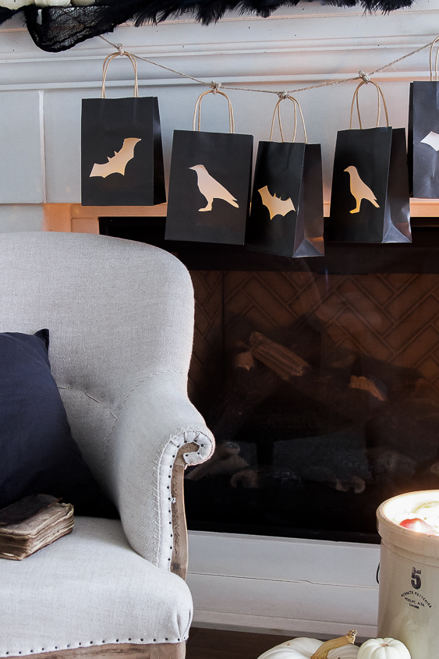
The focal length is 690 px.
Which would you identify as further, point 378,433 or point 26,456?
point 378,433

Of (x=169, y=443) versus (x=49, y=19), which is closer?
(x=169, y=443)

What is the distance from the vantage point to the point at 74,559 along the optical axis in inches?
39.5

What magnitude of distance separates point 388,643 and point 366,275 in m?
0.90

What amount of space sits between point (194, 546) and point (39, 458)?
0.73 m

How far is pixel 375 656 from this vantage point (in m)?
1.17

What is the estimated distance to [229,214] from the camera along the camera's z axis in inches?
58.6

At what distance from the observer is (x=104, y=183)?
5.10 ft

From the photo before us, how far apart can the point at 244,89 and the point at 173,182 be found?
30 centimetres

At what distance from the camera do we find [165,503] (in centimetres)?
105

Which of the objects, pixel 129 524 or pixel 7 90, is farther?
pixel 7 90

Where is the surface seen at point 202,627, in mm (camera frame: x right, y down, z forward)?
(-43, 736, 1665)

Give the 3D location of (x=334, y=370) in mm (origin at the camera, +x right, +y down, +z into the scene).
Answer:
(301, 106, 1785)

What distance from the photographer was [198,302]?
185 centimetres

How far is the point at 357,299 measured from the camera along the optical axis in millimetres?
1760

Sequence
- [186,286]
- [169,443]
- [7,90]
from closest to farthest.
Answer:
[169,443]
[186,286]
[7,90]

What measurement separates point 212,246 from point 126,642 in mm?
1060

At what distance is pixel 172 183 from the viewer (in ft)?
4.93

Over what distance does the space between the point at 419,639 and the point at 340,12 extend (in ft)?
4.20

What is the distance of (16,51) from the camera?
65.5 inches

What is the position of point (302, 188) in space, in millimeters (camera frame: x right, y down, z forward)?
(176, -296, 1449)

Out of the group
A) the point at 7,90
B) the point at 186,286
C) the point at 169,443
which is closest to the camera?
the point at 169,443

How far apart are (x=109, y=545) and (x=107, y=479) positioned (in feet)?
0.76
